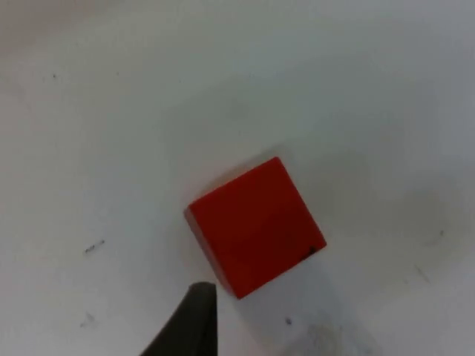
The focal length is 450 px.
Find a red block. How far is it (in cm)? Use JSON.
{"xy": [254, 228], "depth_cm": 20.1}
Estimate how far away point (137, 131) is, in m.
0.24
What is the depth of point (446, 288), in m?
0.27
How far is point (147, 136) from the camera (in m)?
0.25
